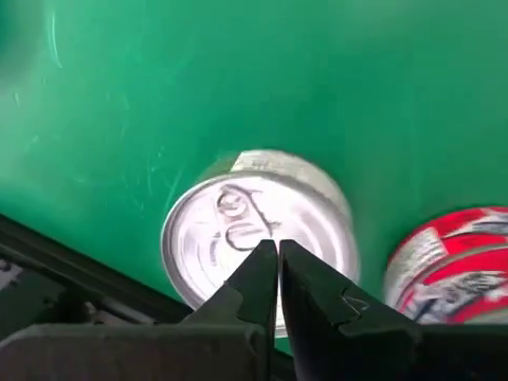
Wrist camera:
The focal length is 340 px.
How far left/right must the TCP travel to sit in line with the red-labelled can at 484,260 in cm?
Answer: Right 7 centimetres
So how far away from us is the red-labelled can at 484,260 in this picture in cm?
Answer: 12 centimetres
